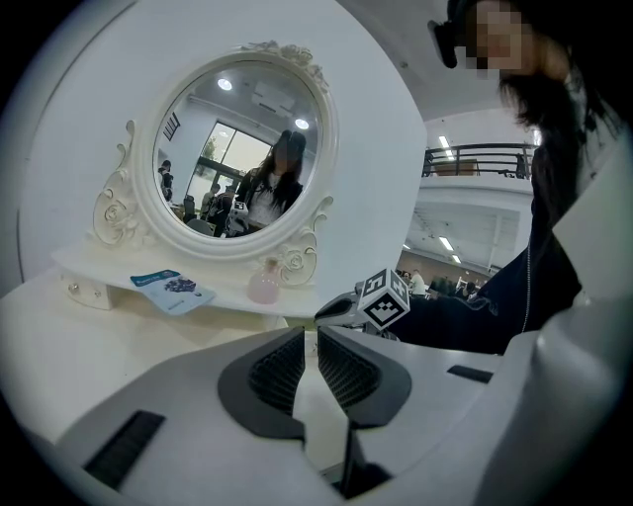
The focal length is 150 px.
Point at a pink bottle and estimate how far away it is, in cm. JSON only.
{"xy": [262, 291], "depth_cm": 32.9}
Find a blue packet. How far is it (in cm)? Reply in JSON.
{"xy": [185, 295], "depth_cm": 22.2}
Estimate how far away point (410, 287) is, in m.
4.501
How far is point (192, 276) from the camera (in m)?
0.300
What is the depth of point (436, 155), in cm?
239.1
